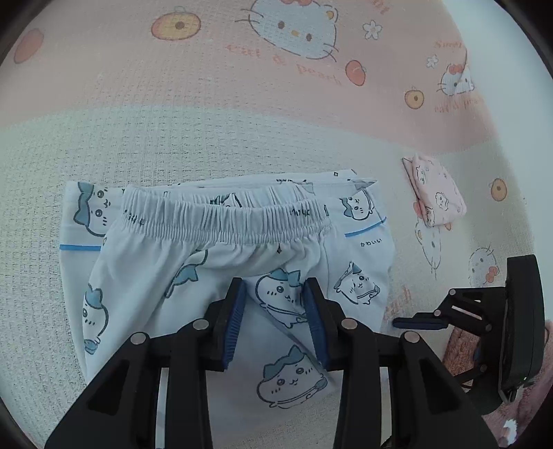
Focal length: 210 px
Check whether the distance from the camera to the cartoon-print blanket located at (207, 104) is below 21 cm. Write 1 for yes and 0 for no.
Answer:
1
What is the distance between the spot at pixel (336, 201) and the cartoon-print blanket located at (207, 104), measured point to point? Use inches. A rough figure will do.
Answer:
5 in
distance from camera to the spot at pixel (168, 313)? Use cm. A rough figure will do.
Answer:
9 cm
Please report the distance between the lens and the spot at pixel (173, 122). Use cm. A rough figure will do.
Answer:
14 cm
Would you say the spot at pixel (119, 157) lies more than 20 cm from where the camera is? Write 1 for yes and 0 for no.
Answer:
0
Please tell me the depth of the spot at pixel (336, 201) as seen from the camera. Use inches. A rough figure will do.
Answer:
6 in
